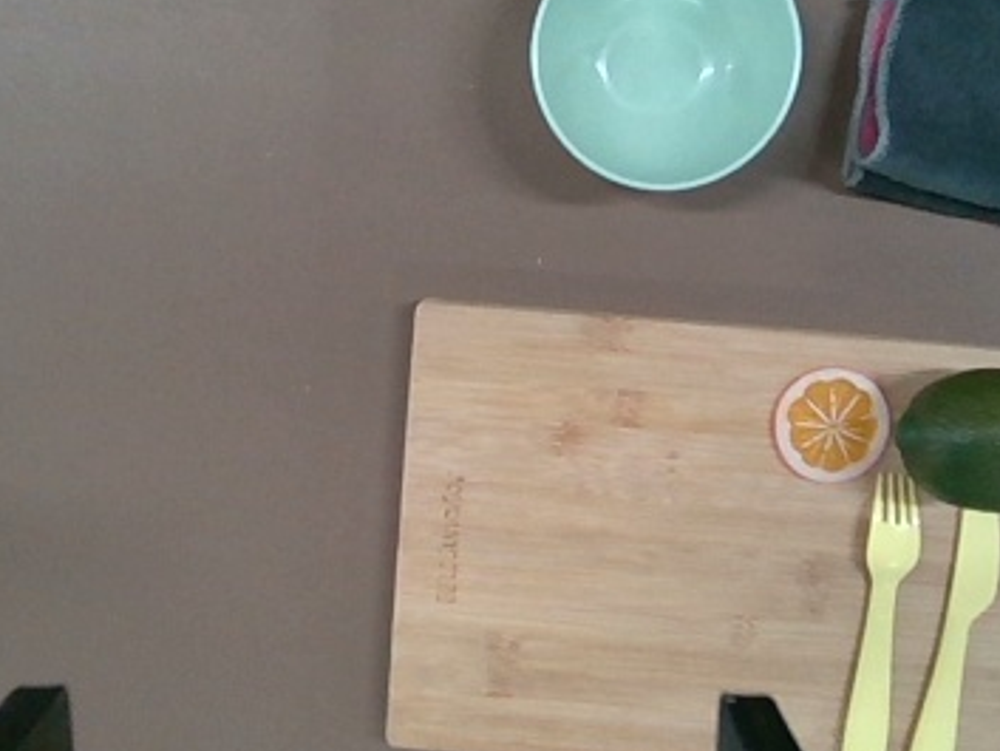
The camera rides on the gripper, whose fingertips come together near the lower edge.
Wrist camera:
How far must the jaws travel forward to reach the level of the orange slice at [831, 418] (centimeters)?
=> 37.8 centimeters.
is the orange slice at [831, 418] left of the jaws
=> No.
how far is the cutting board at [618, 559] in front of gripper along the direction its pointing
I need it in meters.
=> 0.389 meters.
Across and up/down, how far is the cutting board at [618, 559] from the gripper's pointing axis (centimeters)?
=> Right 8.7 centimeters and down 10.8 centimeters.
